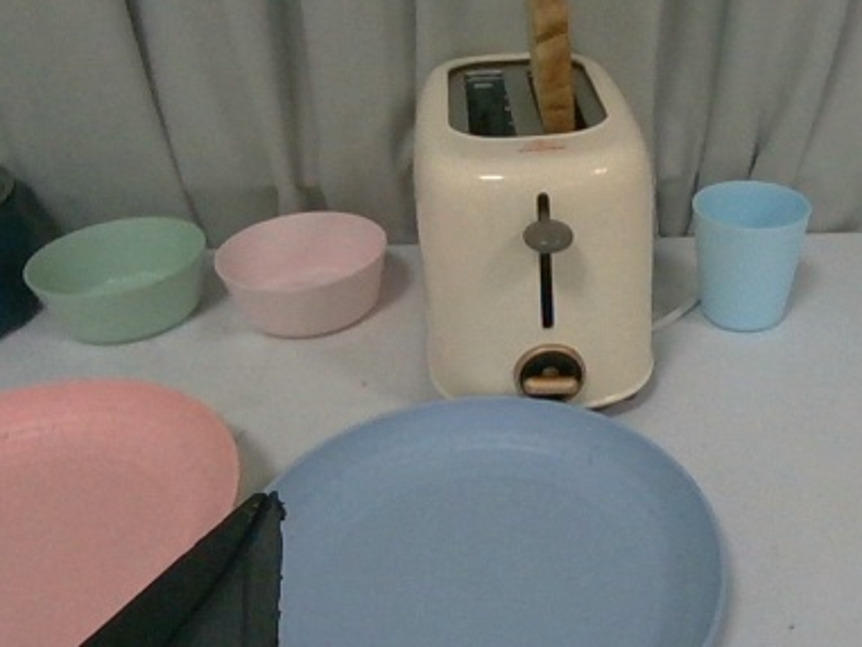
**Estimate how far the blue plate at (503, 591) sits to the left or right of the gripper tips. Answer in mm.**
27 to the left

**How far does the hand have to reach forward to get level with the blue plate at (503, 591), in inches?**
8.6

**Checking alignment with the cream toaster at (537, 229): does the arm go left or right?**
left

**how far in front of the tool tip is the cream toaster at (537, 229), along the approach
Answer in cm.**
32.6

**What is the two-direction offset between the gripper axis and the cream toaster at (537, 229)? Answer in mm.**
12 to the left and 125 down

